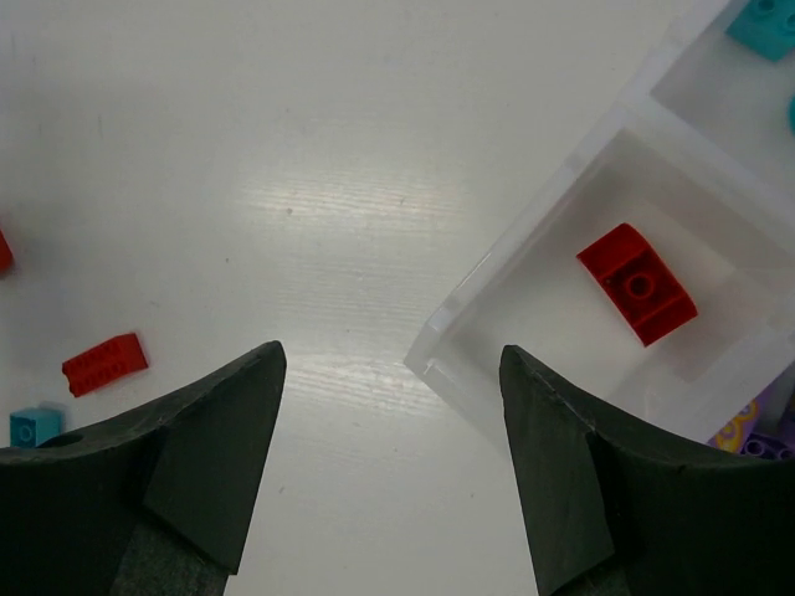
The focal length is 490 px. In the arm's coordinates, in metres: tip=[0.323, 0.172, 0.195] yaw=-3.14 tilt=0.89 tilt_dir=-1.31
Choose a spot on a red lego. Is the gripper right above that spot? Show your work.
Red lego: pixel (652, 301)
Spot straight below the gripper: (459, 328)
Error right in the picture ~ 0.094 m
Error up in the picture ~ 0.014 m
Picture right, in the arm's axes = (cos(yaw), sin(yaw)) = (cos(-3.14), sin(-3.14)) = (-1.000, -0.002)
Picture up, in the arm's axes = (-sin(yaw), cos(yaw)) = (0.002, -1.000)
Move = error right * picture right + error up * picture up = 0.094 * (-1.000, -0.002) + 0.014 * (0.002, -1.000) = (-0.094, -0.014) m
Target = tip + move = (0.323, 0.172) + (-0.094, -0.014) = (0.229, 0.158) m
Distance to move = sqrt((-0.094)**2 + (-0.014)**2) = 0.095 m
Lined up (within 0.02 m)? 0.095 >= 0.02, so no
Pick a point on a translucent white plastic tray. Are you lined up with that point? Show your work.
Translucent white plastic tray: pixel (688, 160)
Spot straight below the gripper: (459, 328)
Error right in the picture ~ 0.101 m
Error up in the picture ~ 0.075 m
Picture right, in the arm's axes = (cos(yaw), sin(yaw)) = (cos(-3.14), sin(-3.14)) = (-1.000, -0.002)
Picture up, in the arm's axes = (-sin(yaw), cos(yaw)) = (0.002, -1.000)
Move = error right * picture right + error up * picture up = 0.101 * (-1.000, -0.002) + 0.075 * (0.002, -1.000) = (-0.101, -0.075) m
Target = tip + move = (0.323, 0.172) + (-0.101, -0.075) = (0.222, 0.097) m
Distance to move = sqrt((-0.101)**2 + (-0.075)**2) = 0.126 m
Lined up (within 0.02 m)? 0.126 >= 0.02, so no
